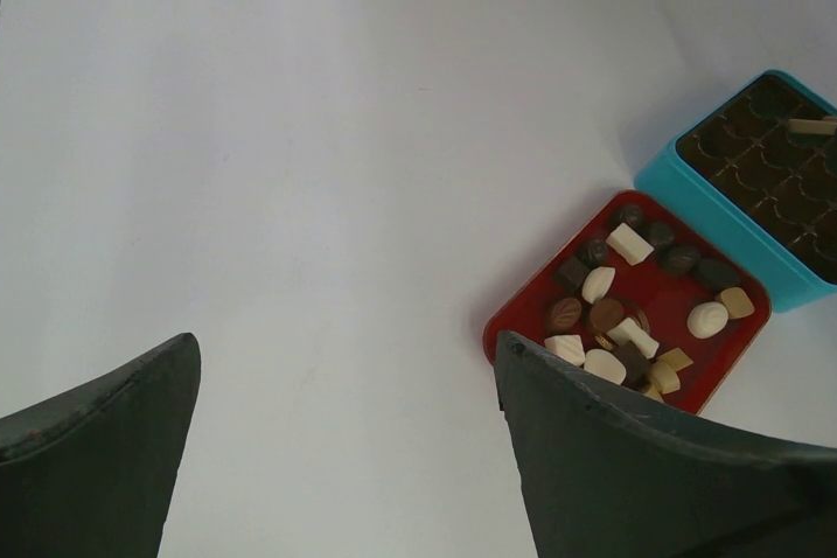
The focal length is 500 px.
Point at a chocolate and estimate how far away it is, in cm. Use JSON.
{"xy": [681, 257], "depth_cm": 45.2}
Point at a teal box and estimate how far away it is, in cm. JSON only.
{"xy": [755, 197], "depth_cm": 45.2}
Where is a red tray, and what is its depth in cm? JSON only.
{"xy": [667, 297], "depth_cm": 45.4}
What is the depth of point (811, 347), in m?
0.45
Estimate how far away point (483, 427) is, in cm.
40.1
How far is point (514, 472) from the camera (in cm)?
38.9
